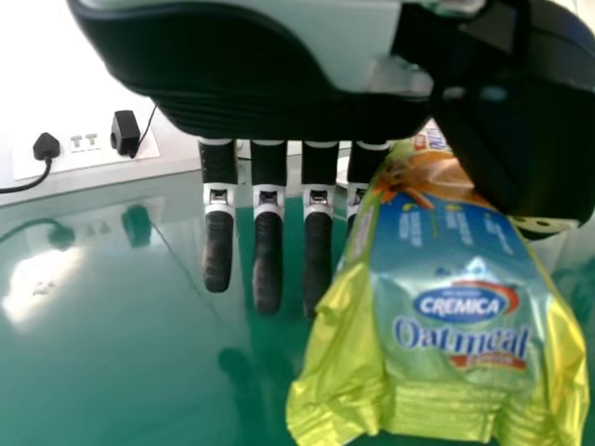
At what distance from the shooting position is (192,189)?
0.439 meters

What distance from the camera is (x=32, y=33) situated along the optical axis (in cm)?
38.6

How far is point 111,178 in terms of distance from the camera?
441mm
